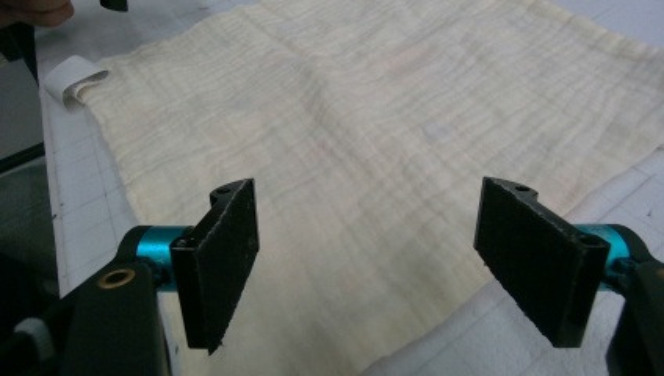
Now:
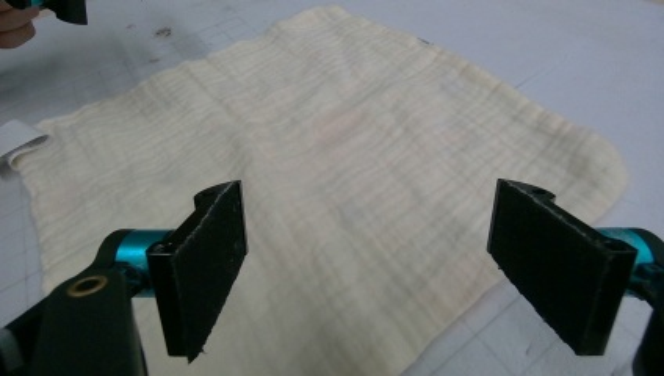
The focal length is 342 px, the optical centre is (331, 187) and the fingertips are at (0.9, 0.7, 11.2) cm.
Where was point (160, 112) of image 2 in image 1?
[219, 49]
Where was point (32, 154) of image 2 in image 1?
[95, 87]
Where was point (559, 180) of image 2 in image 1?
[650, 99]
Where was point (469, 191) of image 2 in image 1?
[553, 111]
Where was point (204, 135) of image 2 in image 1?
[269, 67]
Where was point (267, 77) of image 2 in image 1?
[324, 18]
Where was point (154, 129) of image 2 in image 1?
[215, 64]
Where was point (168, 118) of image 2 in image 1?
[228, 54]
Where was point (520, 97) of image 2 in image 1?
[597, 28]
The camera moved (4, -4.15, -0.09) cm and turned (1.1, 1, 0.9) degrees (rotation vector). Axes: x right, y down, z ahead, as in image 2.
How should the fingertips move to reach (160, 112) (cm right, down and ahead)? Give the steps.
Match in image 1: (219, 49)
Lens distortion: small
Without the rotation = (219, 49) rotated by (-1.1, -1, -0.9) degrees = (211, 58)
Shift in y = 58 - 112 = -54 px
Pixels from centre = 58 - 187 = -129 px
Depth = (focal length * move down - pixels from centre * move ahead) / shift = (342 * (-4.15) - (-129) * (-0.09)) / (-54) = (-1419.3 - 11.61) / (-54) = -1430.91 / (-54) = 26.5 cm
Right of the camera: about -13.4 cm
Down from the camera: about -5.9 cm
Offset = (right, down, depth) - fingertips = (-13.4, -5.9, 26.5) - (0.9, 0.7, 11.2) = (-14.3, -6.6, 15.3) cm
Between the fingers? no
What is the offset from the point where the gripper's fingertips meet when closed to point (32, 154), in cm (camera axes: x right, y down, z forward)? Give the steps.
Match in image 1: (95, 87)
Lens distortion: small
Without the rotation = (95, 87) rotated by (-1.1, -1, -0.9) degrees = (86, 97)
Shift in y = 97 - 154 = -57 px
Pixels from centre = 97 - 187 = -90 px
Depth = (focal length * move down - pixels from centre * move ahead) / shift = (342 * (-4.15) - (-90) * (-0.09)) / (-57) = (-1419.3 - 8.1) / (-57) = -1427.4 / (-57) = 25.0 cm
Right of the camera: about -22.1 cm
Down from the camera: about -2.5 cm
Offset = (right, down, depth) - fingertips = (-22.1, -2.5, 25.0) - (0.9, 0.7, 11.2) = (-23.0, -3.2, 13.8) cm
Between the fingers? no
